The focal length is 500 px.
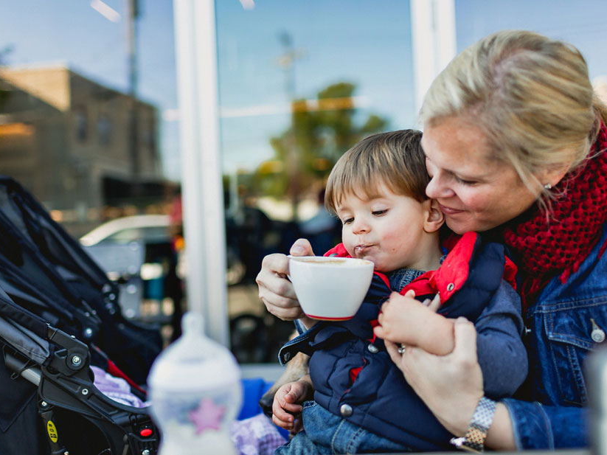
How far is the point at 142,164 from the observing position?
360 inches

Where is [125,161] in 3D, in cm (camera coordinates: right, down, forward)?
(-331, -122, 930)

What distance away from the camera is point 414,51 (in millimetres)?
2942

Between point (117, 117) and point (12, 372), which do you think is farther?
point (117, 117)

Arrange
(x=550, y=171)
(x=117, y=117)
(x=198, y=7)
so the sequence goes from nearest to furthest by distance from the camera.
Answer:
(x=550, y=171) → (x=198, y=7) → (x=117, y=117)

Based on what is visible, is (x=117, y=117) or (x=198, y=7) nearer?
(x=198, y=7)

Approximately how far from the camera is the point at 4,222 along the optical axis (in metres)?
1.58

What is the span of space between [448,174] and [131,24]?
6.57m

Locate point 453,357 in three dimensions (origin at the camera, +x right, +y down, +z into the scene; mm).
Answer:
(252, 219, 847)

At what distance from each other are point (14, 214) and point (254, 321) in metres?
2.68

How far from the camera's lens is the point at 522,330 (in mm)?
1043

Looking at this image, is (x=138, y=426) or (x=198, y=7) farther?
(x=198, y=7)

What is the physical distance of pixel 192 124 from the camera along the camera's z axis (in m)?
3.01

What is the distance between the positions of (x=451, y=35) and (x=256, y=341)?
2716mm

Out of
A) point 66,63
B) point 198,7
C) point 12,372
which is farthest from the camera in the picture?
point 66,63

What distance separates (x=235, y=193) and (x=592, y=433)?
21.0 feet

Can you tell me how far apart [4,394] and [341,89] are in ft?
21.1

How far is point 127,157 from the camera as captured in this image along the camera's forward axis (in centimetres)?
930

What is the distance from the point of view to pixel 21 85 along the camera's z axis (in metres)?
7.55

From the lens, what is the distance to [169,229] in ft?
23.0

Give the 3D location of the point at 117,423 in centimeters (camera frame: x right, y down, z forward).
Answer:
(-47, 50, 126)

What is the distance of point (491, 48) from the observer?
0.96 m

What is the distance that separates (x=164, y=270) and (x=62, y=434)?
3.57 m
